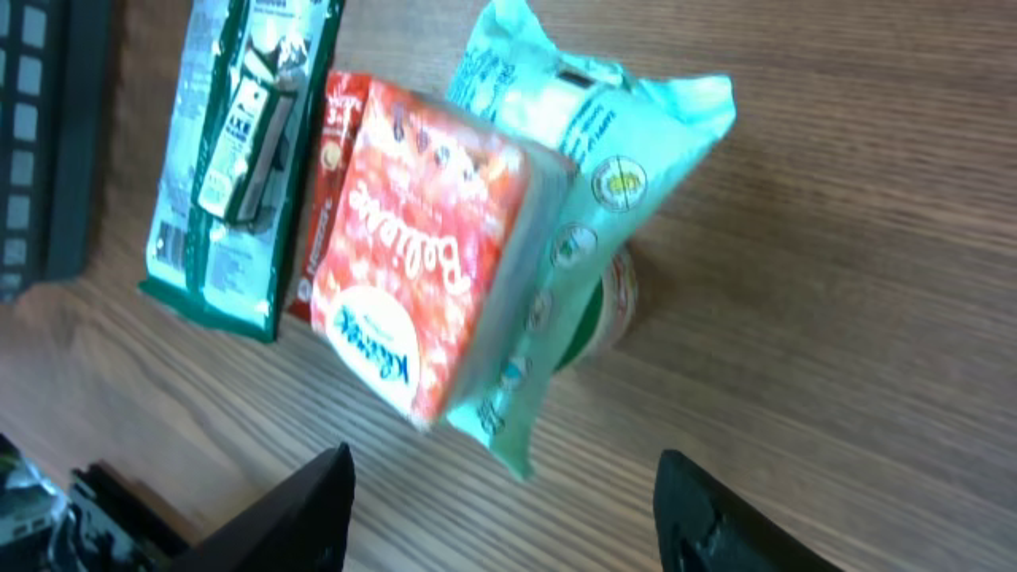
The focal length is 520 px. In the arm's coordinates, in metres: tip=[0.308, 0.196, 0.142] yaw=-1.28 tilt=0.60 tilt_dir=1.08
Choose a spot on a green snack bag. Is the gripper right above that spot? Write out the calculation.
Green snack bag: pixel (638, 127)
Spot straight below the gripper: (655, 358)
Gap right in the picture ≈ 0.016 m, after correcting for the viewing angle (in raw pixels, the point is left of the landing spot)
Gap up in the picture ≈ 0.072 m
Picture right, in the arm's axes = (cos(yaw), sin(yaw)) = (cos(-1.28), sin(-1.28)) = (0.287, -0.958)
Picture up, in the arm's axes = (-sin(yaw), cos(yaw)) = (0.958, 0.287)
Move = gap right × picture right + gap up × picture up = 0.016 × (0.287, -0.958) + 0.072 × (0.958, 0.287) = (0.074, 0.005) m
Target = tip + move = (0.308, 0.196) + (0.074, 0.005) = (0.382, 0.201) m
Length of the move = √(0.074² + 0.005²) = 0.074 m
Lined up (within 0.02 m)? 0.074 ≥ 0.02, so no
